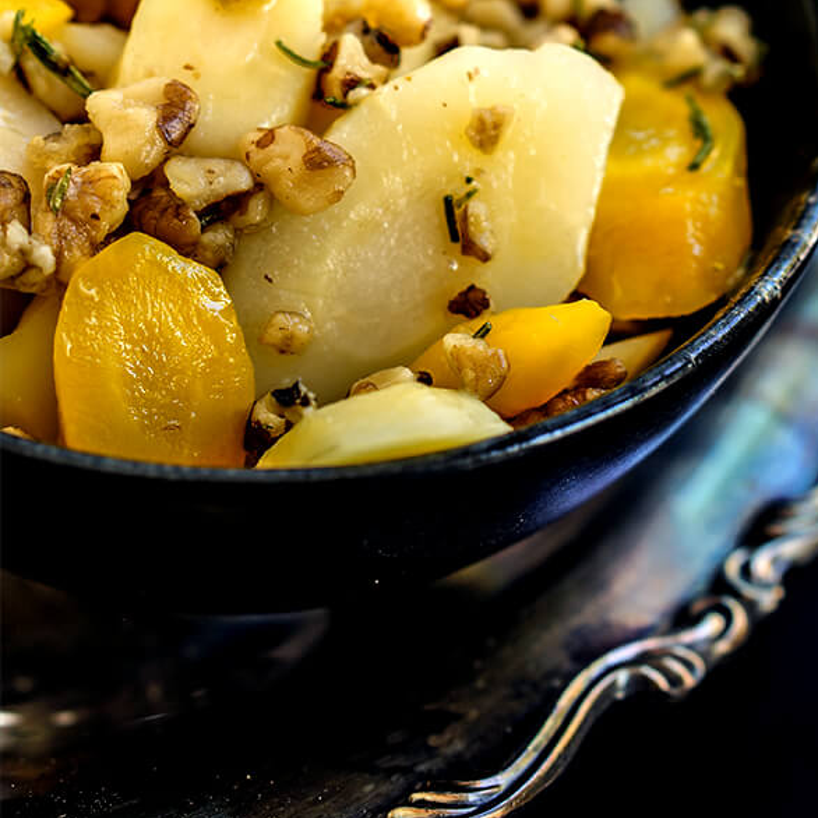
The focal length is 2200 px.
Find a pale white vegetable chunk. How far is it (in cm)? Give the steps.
Pixel: (404, 221)
Endpoints: (253, 358), (610, 76)
Apparent size = √((610 − 253)² + (358 − 76)²) = 455 px
True size ≈ 5.7 cm
Distance = focal length × true size ÷ apparent size = 2200 × 5.7 ÷ 455 = 27.6 cm
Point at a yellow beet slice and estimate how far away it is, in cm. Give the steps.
Pixel: (669, 204)
Endpoints: (651, 318), (688, 87)
Apparent size = √((688 − 651)² + (318 − 87)²) = 234 px
True size ≈ 3.0 cm
Distance = focal length × true size ÷ apparent size = 2200 × 3.0 ÷ 234 = 28.2 cm
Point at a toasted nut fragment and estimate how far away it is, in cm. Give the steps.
Pixel: (80, 211)
Endpoints: (56, 275), (108, 162)
Apparent size = √((108 − 56)² + (275 − 162)²) = 124 px
True size ≈ 1.5 cm
Distance = focal length × true size ÷ apparent size = 2200 × 1.5 ÷ 124 = 26.6 cm
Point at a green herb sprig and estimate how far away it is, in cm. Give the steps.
Pixel: (46, 55)
Endpoints: (13, 23), (88, 95)
Apparent size = √((88 − 13)² + (95 − 23)²) = 104 px
True size ≈ 1.3 cm
Distance = focal length × true size ÷ apparent size = 2200 × 1.3 ÷ 104 = 27.5 cm
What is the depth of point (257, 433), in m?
0.258
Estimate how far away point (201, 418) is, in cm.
25.9
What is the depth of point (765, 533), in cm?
32.0
